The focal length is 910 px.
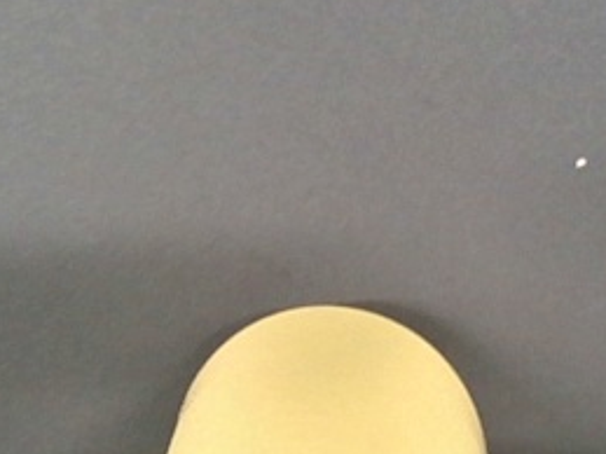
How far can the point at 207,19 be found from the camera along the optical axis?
0.194m

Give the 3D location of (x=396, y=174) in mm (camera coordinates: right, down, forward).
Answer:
(20, -11, 197)

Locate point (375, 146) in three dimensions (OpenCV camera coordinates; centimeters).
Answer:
(1.6, -1.7, 19.6)

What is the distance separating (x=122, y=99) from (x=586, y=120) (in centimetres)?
9.8

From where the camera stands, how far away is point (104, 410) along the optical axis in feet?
0.699

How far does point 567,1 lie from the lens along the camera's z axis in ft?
0.617

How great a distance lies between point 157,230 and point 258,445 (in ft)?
0.231

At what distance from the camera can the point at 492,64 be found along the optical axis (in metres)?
0.191

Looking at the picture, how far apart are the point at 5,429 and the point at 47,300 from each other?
0.035m

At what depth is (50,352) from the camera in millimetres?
211

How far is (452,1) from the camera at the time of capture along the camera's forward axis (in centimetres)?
19.0

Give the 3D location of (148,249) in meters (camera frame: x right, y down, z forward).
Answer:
(-0.034, 0.005, 0.205)

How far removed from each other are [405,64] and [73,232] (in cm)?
8.1

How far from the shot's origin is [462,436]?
16.8 cm

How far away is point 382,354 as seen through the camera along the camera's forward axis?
0.580 ft

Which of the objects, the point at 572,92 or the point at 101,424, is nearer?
the point at 572,92

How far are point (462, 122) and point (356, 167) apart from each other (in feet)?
0.080

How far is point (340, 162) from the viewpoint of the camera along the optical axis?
198 millimetres

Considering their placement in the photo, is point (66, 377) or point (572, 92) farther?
point (66, 377)

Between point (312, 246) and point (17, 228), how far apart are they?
6.6 cm
